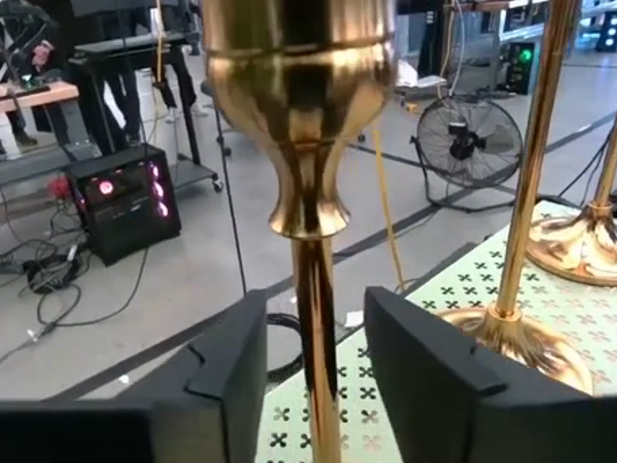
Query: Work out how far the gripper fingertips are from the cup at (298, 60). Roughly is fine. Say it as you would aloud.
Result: six centimetres
